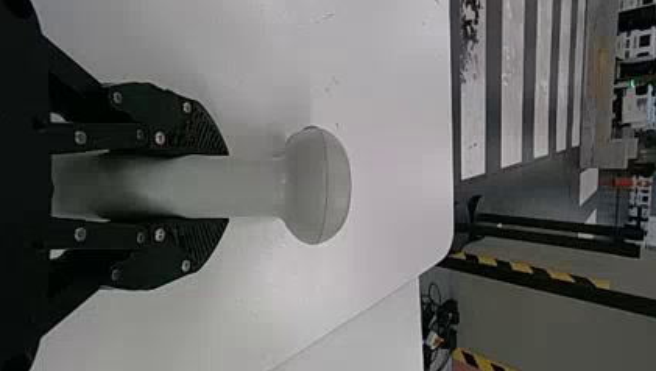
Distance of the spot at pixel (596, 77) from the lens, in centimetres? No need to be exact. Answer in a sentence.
The distance from the camera to the spot at pixel (596, 77) is 529cm.

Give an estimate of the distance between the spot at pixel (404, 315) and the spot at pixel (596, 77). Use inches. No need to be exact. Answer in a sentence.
The estimated distance from the spot at pixel (596, 77) to the spot at pixel (404, 315) is 263in.

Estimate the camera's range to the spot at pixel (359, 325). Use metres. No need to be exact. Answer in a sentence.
Along the camera's viewing axis, the spot at pixel (359, 325) is 0.38m out.

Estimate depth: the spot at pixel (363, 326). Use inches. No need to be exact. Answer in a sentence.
The spot at pixel (363, 326) has a depth from the camera of 15in.

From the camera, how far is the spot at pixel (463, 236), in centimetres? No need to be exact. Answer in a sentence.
The spot at pixel (463, 236) sits 216cm from the camera.

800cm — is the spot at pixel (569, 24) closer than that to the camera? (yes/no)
yes

